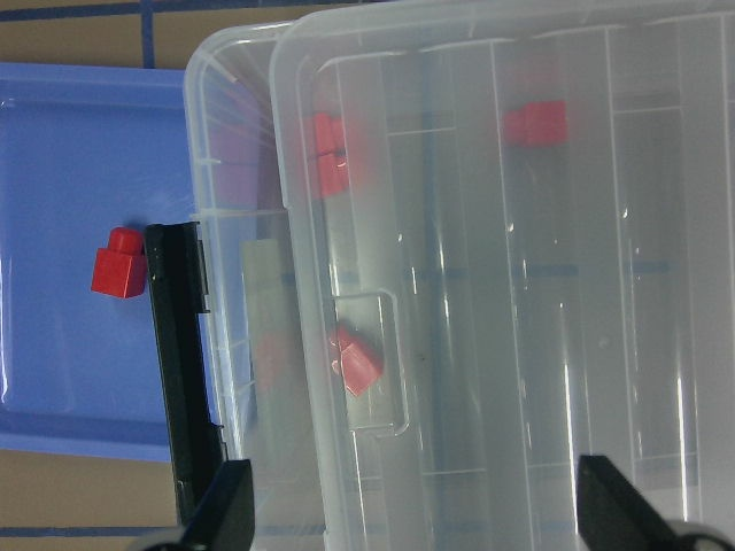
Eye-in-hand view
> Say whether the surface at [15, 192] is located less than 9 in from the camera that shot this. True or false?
false
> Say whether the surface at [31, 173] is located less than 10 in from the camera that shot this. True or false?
false
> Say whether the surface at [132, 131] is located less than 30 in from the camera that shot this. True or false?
true
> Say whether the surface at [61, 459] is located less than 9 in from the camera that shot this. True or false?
false
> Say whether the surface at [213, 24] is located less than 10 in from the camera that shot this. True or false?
false
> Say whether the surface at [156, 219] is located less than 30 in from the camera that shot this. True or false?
true
